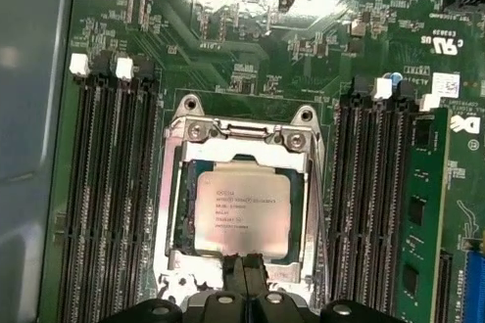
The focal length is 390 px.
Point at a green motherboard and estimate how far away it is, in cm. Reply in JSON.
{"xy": [230, 40], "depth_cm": 18.8}
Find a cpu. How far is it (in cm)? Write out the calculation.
Position in the image: (242, 209)
Edges: (195, 206), (290, 212)
Apparent size = √((290 - 195)² + (212 - 206)²) = 95 px
Physical size ≈ 4.3 cm
Distance from the camera = focal length · physical size / apparent size = 390 · 4.3 / 95 = 17.7 cm
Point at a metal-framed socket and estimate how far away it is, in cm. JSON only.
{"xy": [240, 130], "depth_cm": 18.1}
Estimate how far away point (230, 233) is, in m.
0.18
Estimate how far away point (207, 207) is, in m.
0.18
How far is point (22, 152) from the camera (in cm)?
16.0
